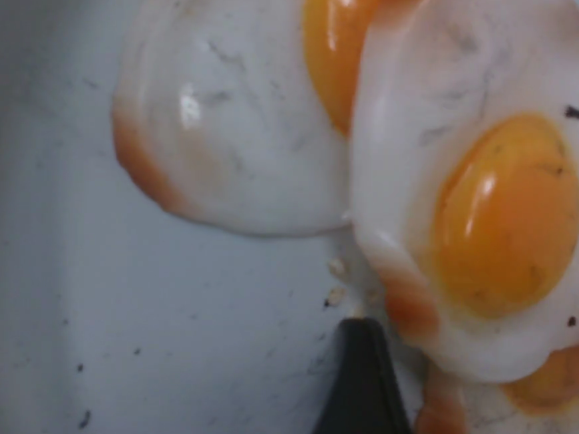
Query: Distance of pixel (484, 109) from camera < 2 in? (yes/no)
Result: no
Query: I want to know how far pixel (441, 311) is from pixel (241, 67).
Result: 2.1 in
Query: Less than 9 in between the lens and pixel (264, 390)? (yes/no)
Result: yes
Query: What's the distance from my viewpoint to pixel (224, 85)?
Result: 3.7 in
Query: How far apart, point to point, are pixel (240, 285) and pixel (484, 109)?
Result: 2.0 in
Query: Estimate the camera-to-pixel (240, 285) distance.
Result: 4.2 in
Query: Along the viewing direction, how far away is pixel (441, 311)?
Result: 4.2 in
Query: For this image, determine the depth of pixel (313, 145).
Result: 4.0 in
